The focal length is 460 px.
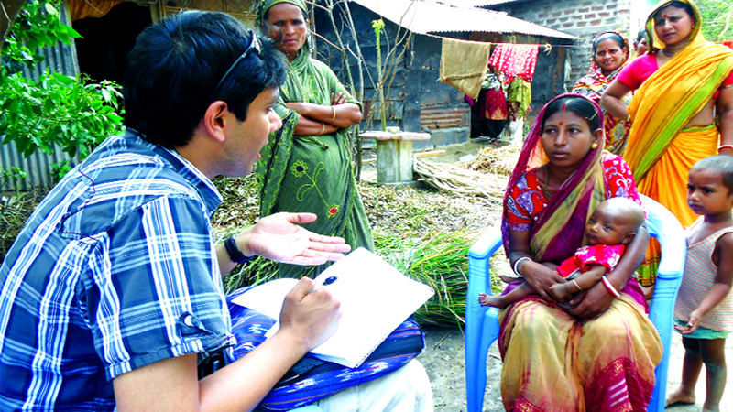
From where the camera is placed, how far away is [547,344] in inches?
65.6

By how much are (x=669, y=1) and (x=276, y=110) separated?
248 centimetres

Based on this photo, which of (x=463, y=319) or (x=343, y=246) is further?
(x=463, y=319)

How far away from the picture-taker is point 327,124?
261 cm

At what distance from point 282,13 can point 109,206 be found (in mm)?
1945

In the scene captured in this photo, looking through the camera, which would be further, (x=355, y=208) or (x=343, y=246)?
(x=355, y=208)

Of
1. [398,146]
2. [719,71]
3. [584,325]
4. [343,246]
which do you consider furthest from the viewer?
[398,146]

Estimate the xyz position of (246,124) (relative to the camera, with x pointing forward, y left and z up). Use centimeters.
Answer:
(110, 29, 20)

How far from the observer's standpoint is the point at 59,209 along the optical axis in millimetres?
917

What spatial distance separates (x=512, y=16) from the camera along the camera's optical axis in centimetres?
1305

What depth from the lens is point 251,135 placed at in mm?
1134

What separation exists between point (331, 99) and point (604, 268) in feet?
5.76

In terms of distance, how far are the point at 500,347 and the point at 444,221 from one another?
349cm

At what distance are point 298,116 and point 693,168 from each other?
6.27ft

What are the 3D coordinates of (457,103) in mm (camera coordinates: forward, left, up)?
(10844, -2138, 2396)

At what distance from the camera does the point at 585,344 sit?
1681 millimetres

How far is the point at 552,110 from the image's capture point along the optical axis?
6.51 ft

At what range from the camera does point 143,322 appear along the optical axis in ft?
2.67

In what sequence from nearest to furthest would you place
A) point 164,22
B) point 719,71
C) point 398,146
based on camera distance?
point 164,22
point 719,71
point 398,146

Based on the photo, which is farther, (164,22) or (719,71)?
(719,71)

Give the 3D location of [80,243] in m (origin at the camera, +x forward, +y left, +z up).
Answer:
(0.85, 0.52, -0.07)

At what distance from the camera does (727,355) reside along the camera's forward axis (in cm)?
251

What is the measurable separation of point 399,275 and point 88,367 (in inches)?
33.8
